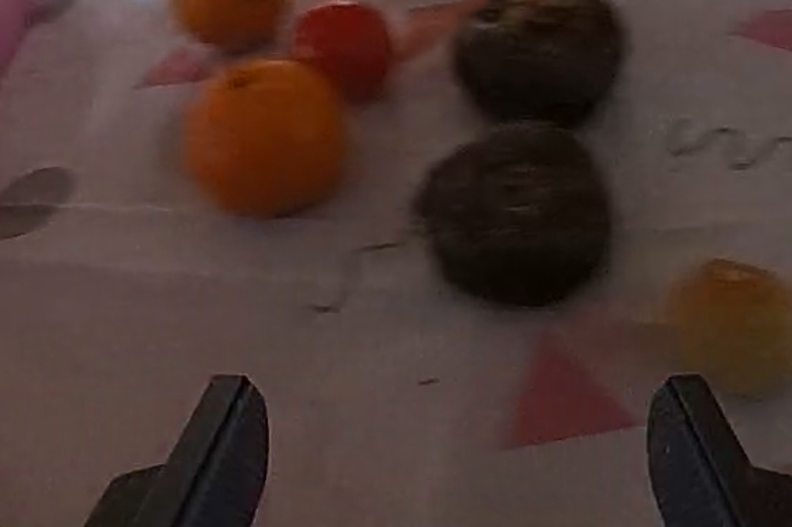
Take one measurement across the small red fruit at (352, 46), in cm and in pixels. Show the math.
True span ≈ 2.9 cm
Opposite edges: (309, 10), (388, 76)
Span in the image = sqrt((388 - 309)^2 + (76 - 10)^2) = 103 px
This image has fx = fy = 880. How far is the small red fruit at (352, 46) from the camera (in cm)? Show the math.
Depth = focal length * true span / span in the image = 880 * 2.9 / 103 = 24.8 cm
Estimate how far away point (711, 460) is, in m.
0.094
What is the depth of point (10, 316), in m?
0.207
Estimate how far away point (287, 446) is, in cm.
17.0
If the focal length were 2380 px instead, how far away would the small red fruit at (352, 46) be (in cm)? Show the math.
Depth = focal length * true span / span in the image = 2380 * 2.9 / 103 = 67.0 cm
